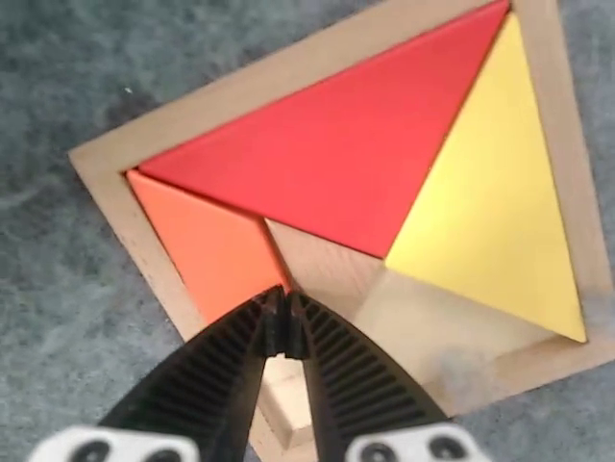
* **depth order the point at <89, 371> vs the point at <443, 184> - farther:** point at <89, 371>
